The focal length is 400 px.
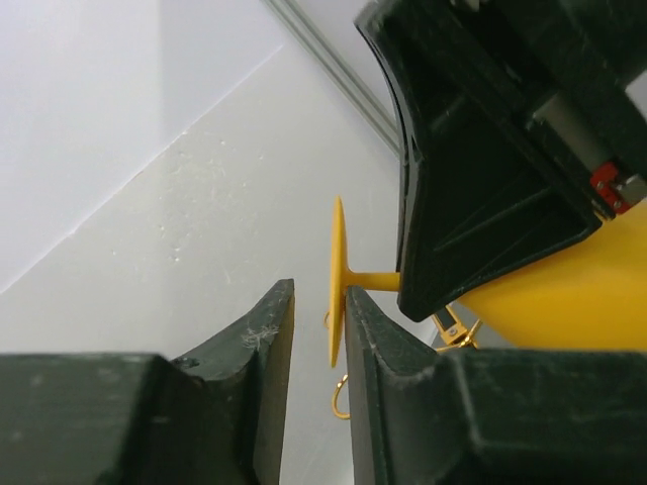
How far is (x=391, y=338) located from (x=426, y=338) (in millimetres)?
732

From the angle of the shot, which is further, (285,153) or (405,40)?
(285,153)

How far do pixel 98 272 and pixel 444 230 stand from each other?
514 mm

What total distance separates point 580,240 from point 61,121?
604 mm

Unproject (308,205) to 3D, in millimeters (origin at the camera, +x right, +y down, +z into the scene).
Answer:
(-26, -68, 691)

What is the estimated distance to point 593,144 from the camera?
111mm

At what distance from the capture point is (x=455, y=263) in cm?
14.9

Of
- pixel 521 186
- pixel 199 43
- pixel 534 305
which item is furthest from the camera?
pixel 199 43

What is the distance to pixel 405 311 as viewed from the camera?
0.547 feet

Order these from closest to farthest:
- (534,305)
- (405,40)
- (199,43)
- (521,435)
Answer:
1. (521,435)
2. (405,40)
3. (534,305)
4. (199,43)

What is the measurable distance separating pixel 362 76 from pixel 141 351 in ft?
1.950

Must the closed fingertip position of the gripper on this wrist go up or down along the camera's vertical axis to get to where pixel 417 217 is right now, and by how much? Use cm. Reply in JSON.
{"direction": "up", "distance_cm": 2.6}

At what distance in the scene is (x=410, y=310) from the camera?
165mm

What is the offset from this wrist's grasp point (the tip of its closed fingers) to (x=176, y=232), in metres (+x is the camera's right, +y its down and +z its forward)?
(-0.212, -0.034, 0.426)

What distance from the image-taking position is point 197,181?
23.59 inches

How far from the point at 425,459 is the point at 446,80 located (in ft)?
0.306

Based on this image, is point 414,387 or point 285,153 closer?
point 414,387

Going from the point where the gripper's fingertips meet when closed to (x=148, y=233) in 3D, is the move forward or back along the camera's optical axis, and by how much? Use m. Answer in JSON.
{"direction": "forward", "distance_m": 0.408}

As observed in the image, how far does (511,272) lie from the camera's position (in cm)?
14.6

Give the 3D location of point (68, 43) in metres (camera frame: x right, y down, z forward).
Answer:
(-0.348, -0.273, 0.534)

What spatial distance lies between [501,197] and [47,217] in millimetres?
554

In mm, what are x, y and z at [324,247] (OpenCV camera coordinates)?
(0, 4, 696)

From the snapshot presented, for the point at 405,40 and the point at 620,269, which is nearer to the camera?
the point at 405,40

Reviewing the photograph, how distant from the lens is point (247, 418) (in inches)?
2.37

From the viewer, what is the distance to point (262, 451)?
77 mm

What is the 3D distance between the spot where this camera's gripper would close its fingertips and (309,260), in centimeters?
53.0

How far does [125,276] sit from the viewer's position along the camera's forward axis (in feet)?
1.760
